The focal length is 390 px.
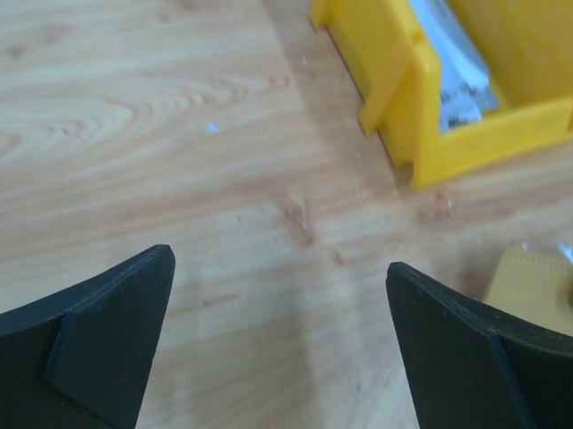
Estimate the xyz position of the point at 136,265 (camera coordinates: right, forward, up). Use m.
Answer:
(-0.050, 0.126, -0.017)

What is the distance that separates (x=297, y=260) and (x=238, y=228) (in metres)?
0.038

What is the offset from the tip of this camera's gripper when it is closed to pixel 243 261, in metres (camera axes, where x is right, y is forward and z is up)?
(-0.019, 0.062, -0.006)

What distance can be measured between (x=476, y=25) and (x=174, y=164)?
21.9cm

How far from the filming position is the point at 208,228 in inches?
8.49

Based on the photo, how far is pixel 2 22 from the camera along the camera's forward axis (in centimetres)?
25.0

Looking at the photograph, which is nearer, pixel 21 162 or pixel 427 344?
pixel 427 344

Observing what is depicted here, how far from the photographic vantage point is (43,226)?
0.674ft

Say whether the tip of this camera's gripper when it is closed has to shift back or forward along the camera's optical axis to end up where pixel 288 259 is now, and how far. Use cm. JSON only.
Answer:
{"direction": "forward", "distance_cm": 6.5}

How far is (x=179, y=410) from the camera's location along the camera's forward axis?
0.181 meters

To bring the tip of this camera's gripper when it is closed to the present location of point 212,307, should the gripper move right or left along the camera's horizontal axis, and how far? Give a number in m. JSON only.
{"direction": "left", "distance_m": 0.034}

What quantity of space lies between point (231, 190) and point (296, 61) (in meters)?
0.107

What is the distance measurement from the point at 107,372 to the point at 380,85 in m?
0.187

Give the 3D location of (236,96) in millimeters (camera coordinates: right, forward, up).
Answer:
(-32, 249, 76)

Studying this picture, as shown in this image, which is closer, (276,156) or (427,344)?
(427,344)

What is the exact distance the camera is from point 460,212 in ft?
0.777

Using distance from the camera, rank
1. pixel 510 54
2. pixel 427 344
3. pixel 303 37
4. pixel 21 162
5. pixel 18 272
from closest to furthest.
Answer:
pixel 427 344, pixel 18 272, pixel 21 162, pixel 510 54, pixel 303 37

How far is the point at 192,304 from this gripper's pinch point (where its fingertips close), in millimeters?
73

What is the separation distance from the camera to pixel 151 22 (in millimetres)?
264

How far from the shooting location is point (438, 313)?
10.1 cm

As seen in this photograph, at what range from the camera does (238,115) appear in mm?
244

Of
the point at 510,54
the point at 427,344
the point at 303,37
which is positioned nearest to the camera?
the point at 427,344

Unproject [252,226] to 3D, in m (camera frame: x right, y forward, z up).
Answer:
(-0.020, 0.219, -0.007)

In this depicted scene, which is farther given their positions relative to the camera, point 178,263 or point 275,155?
point 275,155

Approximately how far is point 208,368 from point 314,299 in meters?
0.065

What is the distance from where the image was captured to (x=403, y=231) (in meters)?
0.228
